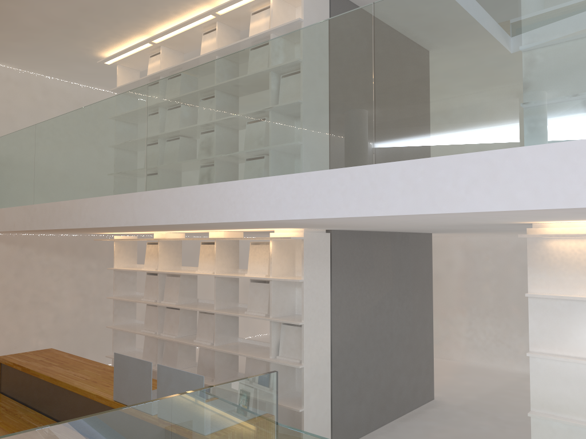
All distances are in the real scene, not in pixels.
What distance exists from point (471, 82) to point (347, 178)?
638 millimetres

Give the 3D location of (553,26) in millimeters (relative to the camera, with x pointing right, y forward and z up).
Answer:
(933, 1820, 695)

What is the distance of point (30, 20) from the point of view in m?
4.95

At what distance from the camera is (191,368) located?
16.9ft

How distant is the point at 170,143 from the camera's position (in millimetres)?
3306

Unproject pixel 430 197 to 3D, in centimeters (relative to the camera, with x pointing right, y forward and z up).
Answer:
(54, 199, 9)

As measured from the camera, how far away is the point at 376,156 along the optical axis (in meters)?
2.28

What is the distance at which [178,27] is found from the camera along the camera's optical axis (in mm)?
4926

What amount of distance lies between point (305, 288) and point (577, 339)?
189 cm

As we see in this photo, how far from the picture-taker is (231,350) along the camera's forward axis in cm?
446

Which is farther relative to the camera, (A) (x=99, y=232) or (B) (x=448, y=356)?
(B) (x=448, y=356)

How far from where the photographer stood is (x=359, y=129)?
2345 millimetres

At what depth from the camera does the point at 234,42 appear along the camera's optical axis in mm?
4495

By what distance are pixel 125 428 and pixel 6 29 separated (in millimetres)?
4736

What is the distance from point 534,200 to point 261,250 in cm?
287

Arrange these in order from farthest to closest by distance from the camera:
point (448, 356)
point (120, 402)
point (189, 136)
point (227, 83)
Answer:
point (448, 356), point (120, 402), point (189, 136), point (227, 83)

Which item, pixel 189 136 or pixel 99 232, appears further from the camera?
pixel 99 232

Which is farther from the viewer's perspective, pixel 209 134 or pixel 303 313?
pixel 303 313

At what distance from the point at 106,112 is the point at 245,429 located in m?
2.58

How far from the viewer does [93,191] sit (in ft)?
12.9

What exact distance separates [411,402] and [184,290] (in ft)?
8.47

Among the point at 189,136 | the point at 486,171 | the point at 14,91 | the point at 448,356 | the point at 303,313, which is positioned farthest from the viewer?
the point at 448,356

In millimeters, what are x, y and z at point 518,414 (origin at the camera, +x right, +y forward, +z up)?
(2249, 5069, -1952)
